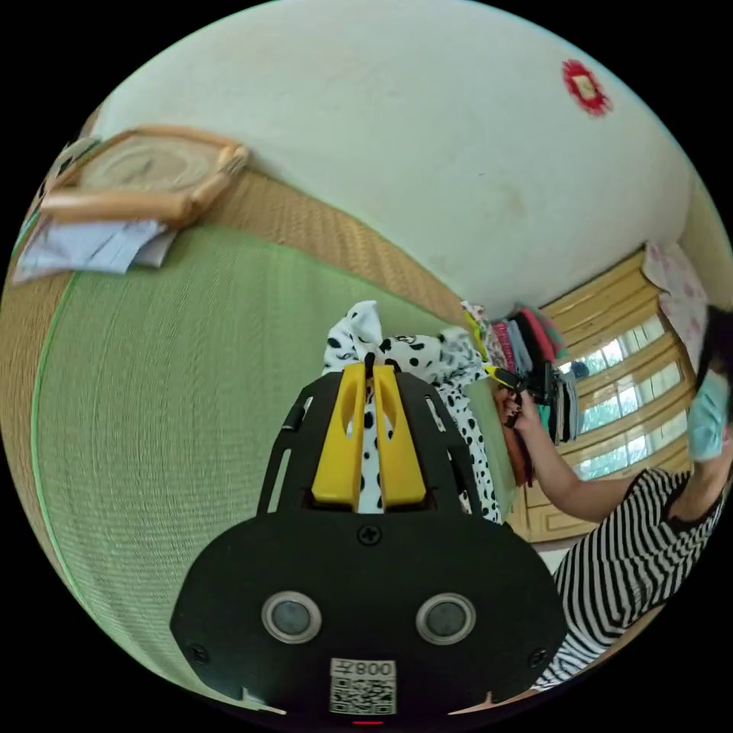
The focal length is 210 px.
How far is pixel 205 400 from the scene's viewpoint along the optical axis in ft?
0.662

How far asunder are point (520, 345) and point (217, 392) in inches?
62.32

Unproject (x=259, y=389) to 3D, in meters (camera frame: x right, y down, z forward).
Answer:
(-0.146, 0.022, 0.256)

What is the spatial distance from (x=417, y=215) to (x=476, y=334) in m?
0.694

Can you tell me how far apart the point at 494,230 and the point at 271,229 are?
2.984 ft

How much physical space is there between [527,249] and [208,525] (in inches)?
58.17

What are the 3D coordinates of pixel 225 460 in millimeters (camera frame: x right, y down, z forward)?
(-166, 99, 196)

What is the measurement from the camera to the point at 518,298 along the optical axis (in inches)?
51.74

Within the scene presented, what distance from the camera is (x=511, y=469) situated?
2.541 feet

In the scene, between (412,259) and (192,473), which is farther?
(412,259)

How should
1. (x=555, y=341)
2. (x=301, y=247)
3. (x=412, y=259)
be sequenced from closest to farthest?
(x=301, y=247) < (x=412, y=259) < (x=555, y=341)

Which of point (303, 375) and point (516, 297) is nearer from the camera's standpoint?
point (303, 375)

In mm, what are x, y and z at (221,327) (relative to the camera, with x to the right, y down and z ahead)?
(-202, -61, 242)

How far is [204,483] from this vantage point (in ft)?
0.553

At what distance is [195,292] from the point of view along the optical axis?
225 mm

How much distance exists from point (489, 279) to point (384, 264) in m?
0.799

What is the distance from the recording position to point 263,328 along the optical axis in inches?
11.30

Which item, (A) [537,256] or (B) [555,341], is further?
(B) [555,341]

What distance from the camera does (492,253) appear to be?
0.870 metres

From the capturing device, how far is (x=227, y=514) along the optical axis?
0.171m

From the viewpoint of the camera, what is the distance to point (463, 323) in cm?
100.9

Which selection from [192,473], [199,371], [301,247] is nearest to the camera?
[192,473]

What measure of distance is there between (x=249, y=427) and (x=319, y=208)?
614 mm
